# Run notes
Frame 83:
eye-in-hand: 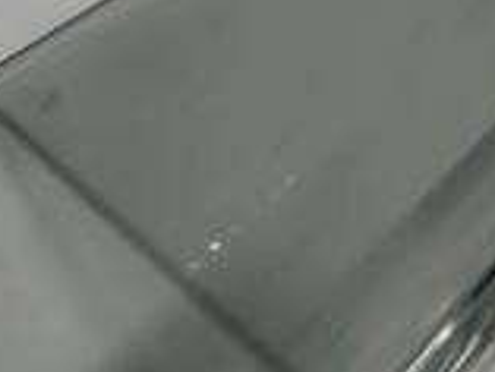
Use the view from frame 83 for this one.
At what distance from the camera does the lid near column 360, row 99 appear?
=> 198 mm
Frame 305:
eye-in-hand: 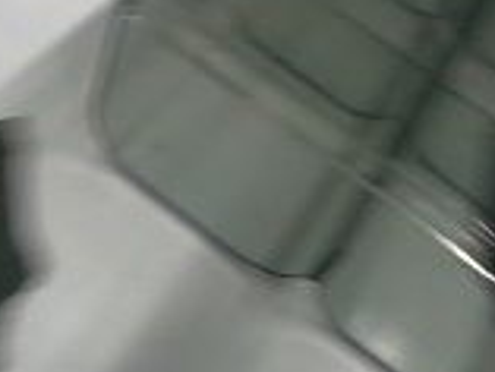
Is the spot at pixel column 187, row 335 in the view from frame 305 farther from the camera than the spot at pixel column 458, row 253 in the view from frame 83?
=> no
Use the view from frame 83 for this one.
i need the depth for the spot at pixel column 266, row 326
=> 165 mm
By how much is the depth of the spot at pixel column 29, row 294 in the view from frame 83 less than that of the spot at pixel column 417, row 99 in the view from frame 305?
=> 45 mm
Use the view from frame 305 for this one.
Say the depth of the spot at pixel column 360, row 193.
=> 173 mm
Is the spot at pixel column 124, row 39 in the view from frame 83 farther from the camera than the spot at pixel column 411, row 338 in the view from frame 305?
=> yes
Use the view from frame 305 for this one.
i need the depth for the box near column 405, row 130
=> 191 mm
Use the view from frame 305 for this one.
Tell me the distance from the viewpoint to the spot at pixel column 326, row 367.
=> 147 mm
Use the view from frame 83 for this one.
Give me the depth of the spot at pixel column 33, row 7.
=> 186 mm
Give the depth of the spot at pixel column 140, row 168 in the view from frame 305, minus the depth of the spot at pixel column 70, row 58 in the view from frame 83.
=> -28 mm
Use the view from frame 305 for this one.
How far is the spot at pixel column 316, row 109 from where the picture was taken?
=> 183 mm
